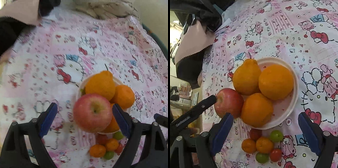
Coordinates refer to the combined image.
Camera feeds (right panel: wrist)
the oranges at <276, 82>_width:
3 inches
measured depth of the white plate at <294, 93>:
9 inches
